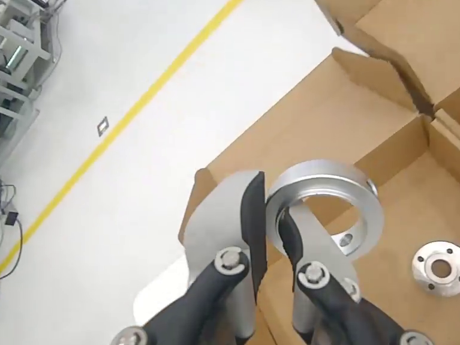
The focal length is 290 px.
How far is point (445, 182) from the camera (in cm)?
31.8
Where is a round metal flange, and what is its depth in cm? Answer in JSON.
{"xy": [318, 177], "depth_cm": 10.9}
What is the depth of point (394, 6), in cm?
37.6
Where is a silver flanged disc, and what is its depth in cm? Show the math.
Pixel: (441, 268)
Opposite edges: (441, 241), (441, 296)
Size in pixels = 296 - 241 = 55 px
True size ~ 5.6 cm
Depth = focal length * true size / size in pixels = 290 * 5.6 / 55 = 29.5 cm
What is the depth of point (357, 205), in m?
0.11
